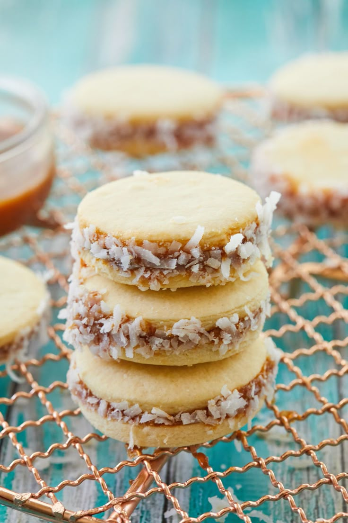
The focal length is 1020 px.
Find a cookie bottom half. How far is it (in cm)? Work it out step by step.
Location: (163, 432)
Edge pixels: (82, 413), (245, 424)
Span in the image = √((245 − 82)² + (424 − 413)²) = 163 px
Physical span ≈ 4.7 cm
Distance from the camera = focal length × physical span ÷ span in the image = 1020 × 4.7 ÷ 163 = 29.4 cm
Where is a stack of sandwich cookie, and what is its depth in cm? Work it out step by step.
Location: (165, 322)
Edge pixels: (163, 446), (178, 174)
Span in the image = √((178 − 163)² + (446 − 174)²) = 272 px
Physical span ≈ 7.6 cm
Distance from the camera = focal length × physical span ÷ span in the image = 1020 × 7.6 ÷ 272 = 28.5 cm
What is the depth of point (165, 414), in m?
0.29
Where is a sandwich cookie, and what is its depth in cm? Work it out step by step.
Location: (172, 396)
Edge pixels: (76, 401), (272, 388)
Span in the image = √((272 − 76)² + (401 − 388)²) = 196 px
Physical span ≈ 5.6 cm
Distance from the camera = focal length × physical span ÷ span in the image = 1020 × 5.6 ÷ 196 = 29.1 cm
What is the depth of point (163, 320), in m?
0.28
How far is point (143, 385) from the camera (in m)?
0.29
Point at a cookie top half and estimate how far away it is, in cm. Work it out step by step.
Location: (169, 380)
Edge pixels: (84, 383), (256, 375)
Span in the image = √((256 − 84)² + (383 − 375)²) = 172 px
Physical span ≈ 4.9 cm
Distance from the camera = focal length × physical span ÷ span in the image = 1020 × 4.9 ÷ 172 = 29.1 cm
